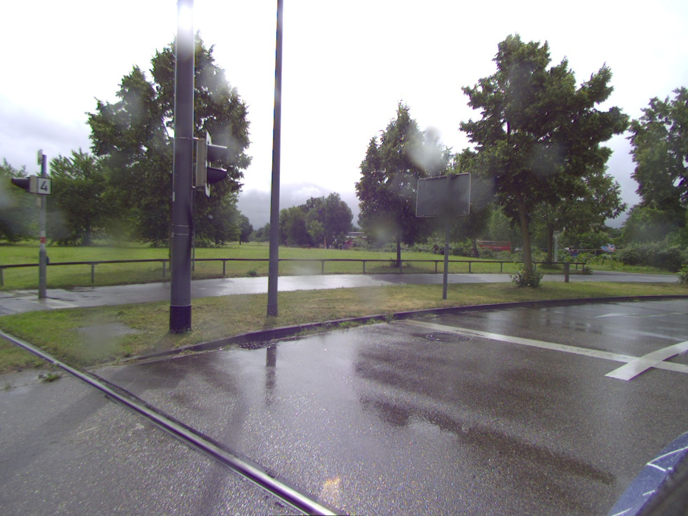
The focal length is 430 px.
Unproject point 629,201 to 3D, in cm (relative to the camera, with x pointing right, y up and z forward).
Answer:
(1680, 321, 2628)

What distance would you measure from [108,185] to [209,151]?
457 inches

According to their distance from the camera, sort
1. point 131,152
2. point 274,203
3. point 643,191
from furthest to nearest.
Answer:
point 643,191, point 131,152, point 274,203

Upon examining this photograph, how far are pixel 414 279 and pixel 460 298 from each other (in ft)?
20.1

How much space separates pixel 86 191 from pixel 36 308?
37624 millimetres

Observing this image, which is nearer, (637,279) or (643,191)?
(643,191)

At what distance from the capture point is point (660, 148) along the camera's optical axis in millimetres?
19719

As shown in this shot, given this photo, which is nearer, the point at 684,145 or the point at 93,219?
the point at 684,145

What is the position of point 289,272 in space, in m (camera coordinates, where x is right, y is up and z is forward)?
(-2.33, -0.59, 17.97)

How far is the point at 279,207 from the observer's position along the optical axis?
8.45m

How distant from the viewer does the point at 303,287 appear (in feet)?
45.7

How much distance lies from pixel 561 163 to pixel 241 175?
13095 mm

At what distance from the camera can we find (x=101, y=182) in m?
16.1

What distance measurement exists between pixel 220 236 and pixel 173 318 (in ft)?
128

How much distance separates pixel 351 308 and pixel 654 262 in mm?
37031

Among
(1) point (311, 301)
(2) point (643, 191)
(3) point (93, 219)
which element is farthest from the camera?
(3) point (93, 219)

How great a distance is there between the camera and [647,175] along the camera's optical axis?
19879 millimetres

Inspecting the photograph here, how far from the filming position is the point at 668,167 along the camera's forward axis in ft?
65.4

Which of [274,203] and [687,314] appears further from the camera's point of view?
[687,314]

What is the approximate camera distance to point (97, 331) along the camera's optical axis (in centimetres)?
665

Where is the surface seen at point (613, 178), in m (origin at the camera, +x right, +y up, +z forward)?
(16.87, 4.80, 27.86)

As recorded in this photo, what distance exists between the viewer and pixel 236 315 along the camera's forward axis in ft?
27.6

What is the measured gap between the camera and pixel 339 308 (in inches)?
365
